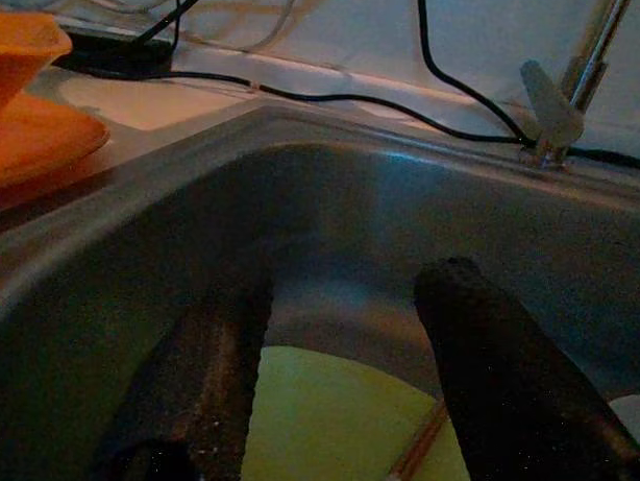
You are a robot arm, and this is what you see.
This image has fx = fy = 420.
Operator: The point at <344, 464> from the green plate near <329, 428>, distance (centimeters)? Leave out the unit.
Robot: 2.7
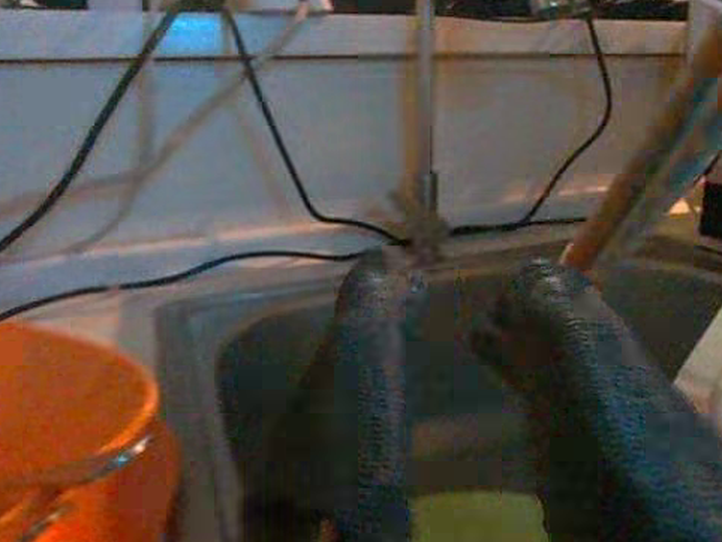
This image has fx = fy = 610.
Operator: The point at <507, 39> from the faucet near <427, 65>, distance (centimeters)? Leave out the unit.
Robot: 11.5
